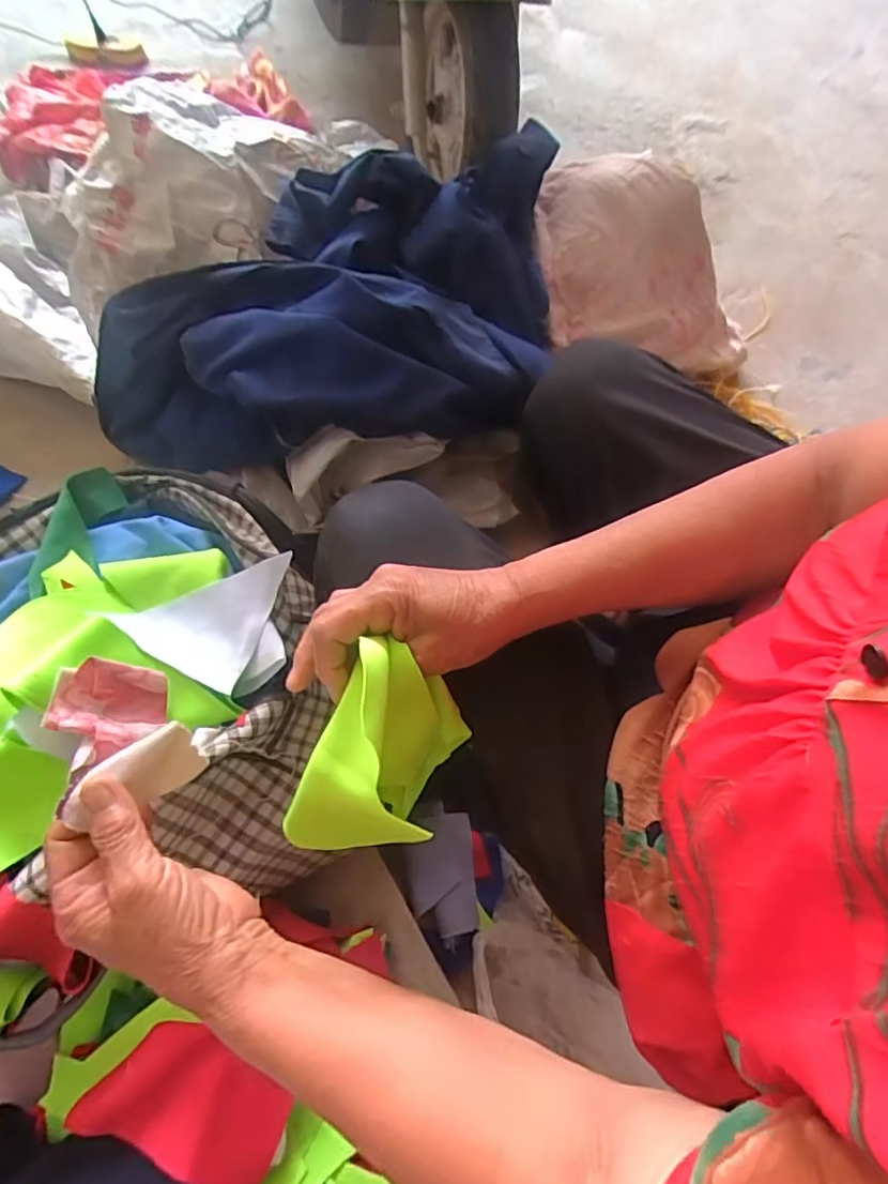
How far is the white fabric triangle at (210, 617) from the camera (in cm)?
51.8
